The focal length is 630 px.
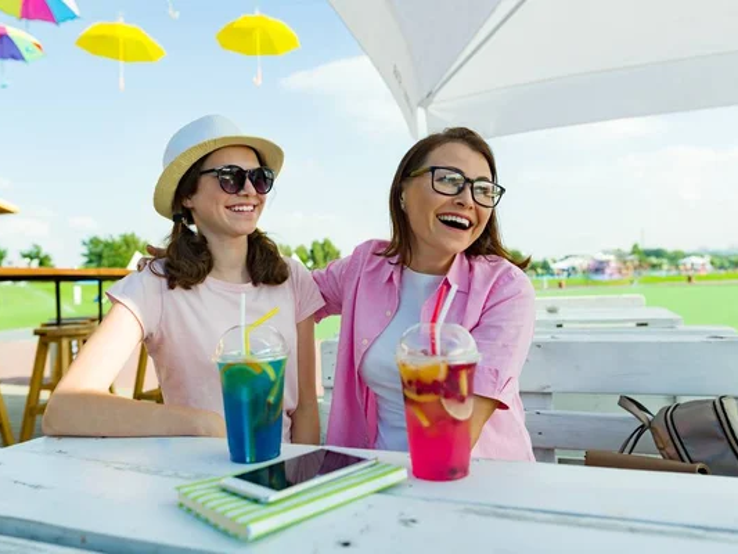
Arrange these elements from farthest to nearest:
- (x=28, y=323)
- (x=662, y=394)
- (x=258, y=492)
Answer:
(x=28, y=323) → (x=662, y=394) → (x=258, y=492)

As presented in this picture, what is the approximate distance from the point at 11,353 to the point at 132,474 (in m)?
11.8

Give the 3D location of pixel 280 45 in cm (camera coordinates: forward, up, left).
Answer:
(689, 256, 98)

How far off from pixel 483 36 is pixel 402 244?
58.2 inches

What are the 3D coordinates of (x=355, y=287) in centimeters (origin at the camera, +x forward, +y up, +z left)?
(180, -3, 4)

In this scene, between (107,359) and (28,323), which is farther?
(28,323)

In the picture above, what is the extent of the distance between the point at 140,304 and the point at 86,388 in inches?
11.6

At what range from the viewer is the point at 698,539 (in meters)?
0.69

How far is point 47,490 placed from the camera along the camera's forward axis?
914 millimetres

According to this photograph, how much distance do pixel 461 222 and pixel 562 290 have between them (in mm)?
9982

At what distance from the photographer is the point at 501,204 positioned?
5.47 ft

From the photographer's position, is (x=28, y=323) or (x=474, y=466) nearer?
(x=474, y=466)

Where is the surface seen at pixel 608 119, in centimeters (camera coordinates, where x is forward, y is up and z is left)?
(326, 81, -124)

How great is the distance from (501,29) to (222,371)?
243 cm

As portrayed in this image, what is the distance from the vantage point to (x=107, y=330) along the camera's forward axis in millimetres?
1436

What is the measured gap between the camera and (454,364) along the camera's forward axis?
847 millimetres

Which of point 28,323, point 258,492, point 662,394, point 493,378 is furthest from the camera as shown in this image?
point 28,323

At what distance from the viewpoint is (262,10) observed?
6.86m

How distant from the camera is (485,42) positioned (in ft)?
9.30

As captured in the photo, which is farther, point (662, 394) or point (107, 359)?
point (662, 394)

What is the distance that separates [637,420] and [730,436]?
0.35m

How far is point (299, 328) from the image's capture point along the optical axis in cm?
175

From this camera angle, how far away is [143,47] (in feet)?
22.8
